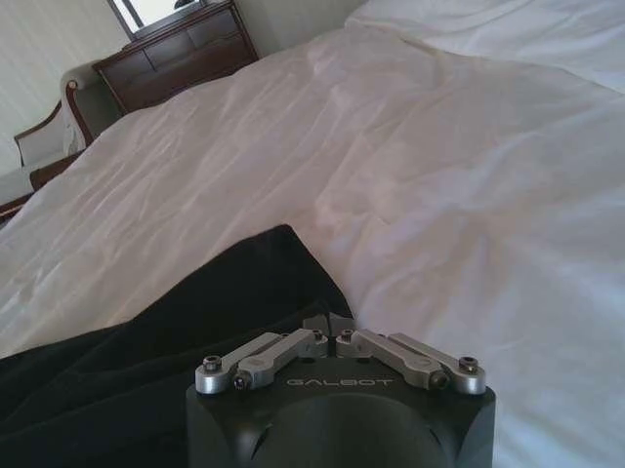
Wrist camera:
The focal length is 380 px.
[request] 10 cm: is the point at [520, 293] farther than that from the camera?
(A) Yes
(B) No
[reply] A
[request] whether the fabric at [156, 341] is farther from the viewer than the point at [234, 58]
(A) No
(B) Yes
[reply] A
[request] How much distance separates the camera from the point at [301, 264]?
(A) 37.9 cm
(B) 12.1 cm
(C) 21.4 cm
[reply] A
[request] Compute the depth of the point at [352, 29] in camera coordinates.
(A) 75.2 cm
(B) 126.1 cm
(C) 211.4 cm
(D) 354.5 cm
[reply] B
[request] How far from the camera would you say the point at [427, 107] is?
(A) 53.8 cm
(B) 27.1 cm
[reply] A
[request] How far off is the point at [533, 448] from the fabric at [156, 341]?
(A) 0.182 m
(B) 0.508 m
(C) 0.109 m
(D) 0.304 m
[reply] D
